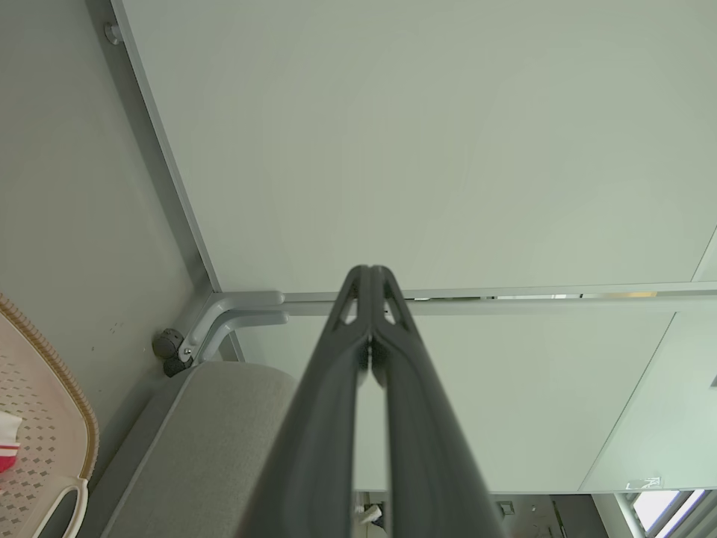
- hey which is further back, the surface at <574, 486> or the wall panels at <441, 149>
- That would be the surface at <574, 486>.
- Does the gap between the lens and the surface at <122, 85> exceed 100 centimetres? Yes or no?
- no
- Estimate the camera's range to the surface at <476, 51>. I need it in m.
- Estimated at 0.584 metres.
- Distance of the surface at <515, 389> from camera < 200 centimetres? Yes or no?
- yes
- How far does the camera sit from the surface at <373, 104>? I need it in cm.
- Looks like 64.6 centimetres.
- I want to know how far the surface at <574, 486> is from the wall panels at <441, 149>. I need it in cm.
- Close to 138.6 centimetres.
